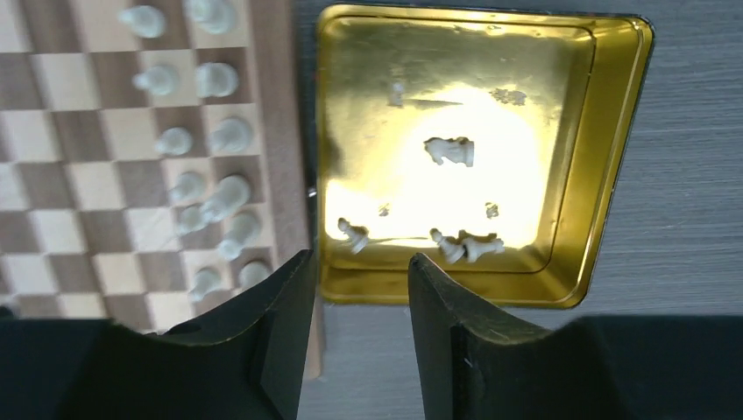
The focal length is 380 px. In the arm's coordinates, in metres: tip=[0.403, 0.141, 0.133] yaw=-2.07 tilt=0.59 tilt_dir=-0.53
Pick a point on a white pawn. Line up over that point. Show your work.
White pawn: pixel (452, 249)
Going straight down, the gripper lands at: (358, 192)
Offset right in the image ~ 0.064 m
Offset up in the image ~ -0.039 m
Image right, in the arm's axes = (cos(yaw), sin(yaw)) = (cos(-2.07), sin(-2.07)) = (-0.479, -0.878)
Image up, in the arm's axes = (-sin(yaw), cos(yaw)) = (0.878, -0.479)
Move = offset right * image right + offset up * image up = 0.064 * (-0.479, -0.878) + (-0.039) * (0.878, -0.479) = (-0.065, -0.038) m
Goal = tip + move = (0.403, 0.141) + (-0.065, -0.038) = (0.338, 0.103) m
Distance to move = sqrt((-0.065)**2 + (-0.038)**2) = 0.075 m
Already lined up (within 0.02 m)? 0.075 >= 0.02, so no
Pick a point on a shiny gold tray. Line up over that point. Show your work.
Shiny gold tray: pixel (520, 82)
Going straight down, the gripper lands at: (358, 192)
Offset right in the image ~ 0.103 m
Offset up in the image ~ 0.072 m
Image right, in the arm's axes = (cos(yaw), sin(yaw)) = (cos(-2.07), sin(-2.07)) = (-0.479, -0.878)
Image up, in the arm's axes = (-sin(yaw), cos(yaw)) = (0.878, -0.479)
Move = offset right * image right + offset up * image up = 0.103 * (-0.479, -0.878) + 0.072 * (0.878, -0.479) = (0.014, -0.125) m
Goal = tip + move = (0.403, 0.141) + (0.014, -0.125) = (0.417, 0.016) m
Distance to move = sqrt(0.014**2 + (-0.125)**2) = 0.126 m
Already lined up (within 0.02 m)? 0.126 >= 0.02, so no
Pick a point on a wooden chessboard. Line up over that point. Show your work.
Wooden chessboard: pixel (99, 262)
Going straight down, the gripper lands at: (358, 192)
Offset right in the image ~ -0.173 m
Offset up in the image ~ -0.042 m
Image right, in the arm's axes = (cos(yaw), sin(yaw)) = (cos(-2.07), sin(-2.07)) = (-0.479, -0.878)
Image up, in the arm's axes = (-sin(yaw), cos(yaw)) = (0.878, -0.479)
Move = offset right * image right + offset up * image up = -0.173 * (-0.479, -0.878) + (-0.042) * (0.878, -0.479) = (0.046, 0.172) m
Goal = tip + move = (0.403, 0.141) + (0.046, 0.172) = (0.449, 0.313) m
Distance to move = sqrt(0.046**2 + 0.172**2) = 0.178 m
Already lined up (within 0.02 m)? 0.178 >= 0.02, so no
